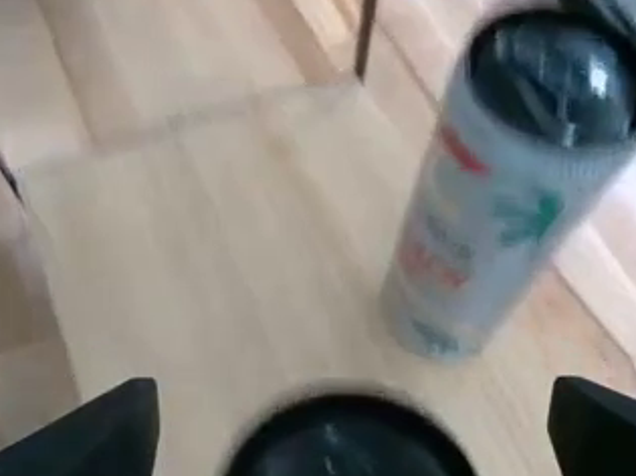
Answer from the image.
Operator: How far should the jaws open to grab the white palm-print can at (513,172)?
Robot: 5.0 centimetres
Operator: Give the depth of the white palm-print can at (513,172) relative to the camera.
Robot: 17.8 centimetres
